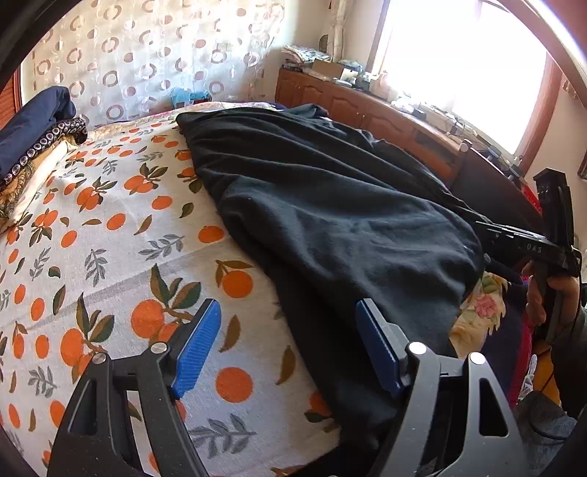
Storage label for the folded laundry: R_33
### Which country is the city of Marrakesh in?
Marrakesh is in Morocco.

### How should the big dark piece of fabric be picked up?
Pinch an edge and lift gently.

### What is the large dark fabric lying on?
It is lying on a bed with a printed sheet.

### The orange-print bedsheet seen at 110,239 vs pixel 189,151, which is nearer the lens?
Pretty sure it's the orange-print bedsheet seen at 110,239.

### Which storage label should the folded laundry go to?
The folded laundry should go to R_33.

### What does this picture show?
A large dark piece of fabric is spread over a bed with an orange-dotted, leafy sheet, with black gripper jaws in front and a hand holding another black device at the right.

